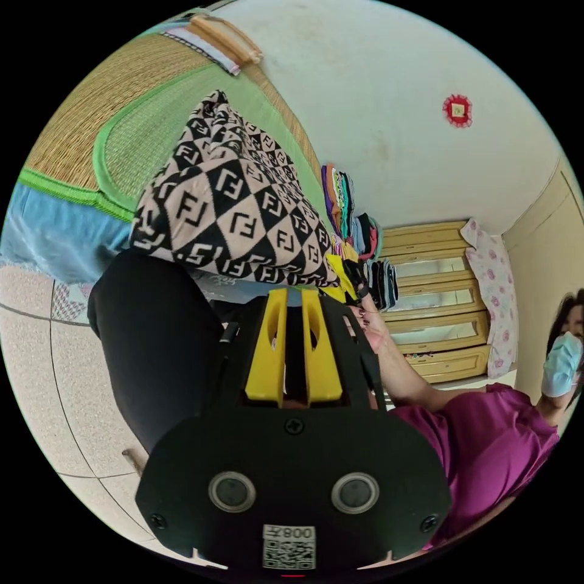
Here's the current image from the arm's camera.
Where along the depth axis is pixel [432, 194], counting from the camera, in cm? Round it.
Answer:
134
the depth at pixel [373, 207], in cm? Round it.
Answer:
172
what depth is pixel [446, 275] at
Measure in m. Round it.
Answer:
1.67
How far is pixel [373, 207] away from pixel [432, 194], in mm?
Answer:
739
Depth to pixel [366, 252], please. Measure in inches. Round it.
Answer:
70
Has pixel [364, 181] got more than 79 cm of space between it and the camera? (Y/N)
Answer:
Y
